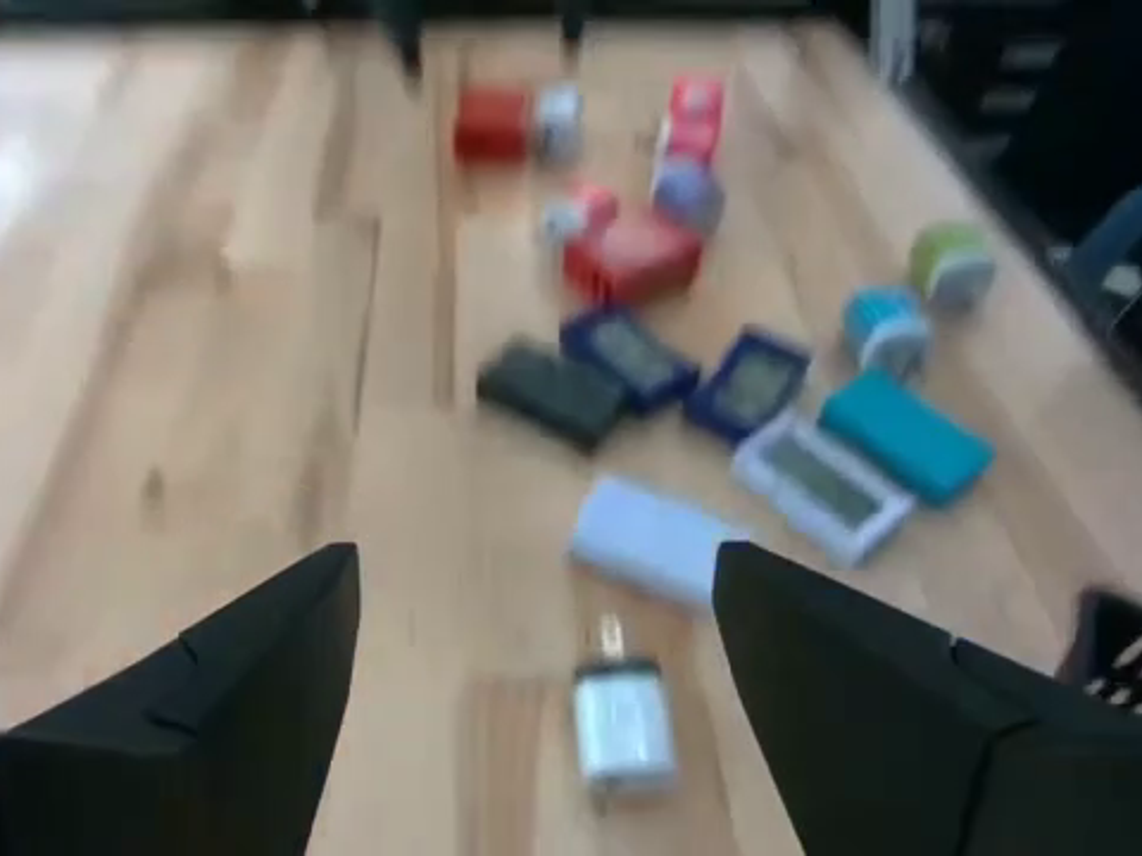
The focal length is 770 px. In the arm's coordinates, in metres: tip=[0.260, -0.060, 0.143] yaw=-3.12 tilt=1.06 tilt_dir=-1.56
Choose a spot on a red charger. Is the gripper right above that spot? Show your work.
Red charger: pixel (636, 260)
Spot straight below the gripper: (504, 849)
Gap right in the picture ≈ 0.073 m
Gap up in the picture ≈ 0.259 m
Picture right, in the arm's axes = (cos(yaw), sin(yaw)) = (cos(-3.12), sin(-3.12)) = (-1.000, -0.022)
Picture up, in the arm's axes = (-sin(yaw), cos(yaw)) = (0.022, -1.000)
Move = gap right × picture right + gap up × picture up = 0.073 × (-1.000, -0.022) + 0.259 × (0.022, -1.000) = (-0.067, -0.261) m
Target = tip + move = (0.260, -0.060) + (-0.067, -0.261) = (0.193, -0.321) m
Length of the move = √((-0.067)² + (-0.261)²) = 0.269 m
Lined up (within 0.02 m)? 0.269 ≥ 0.02, so no
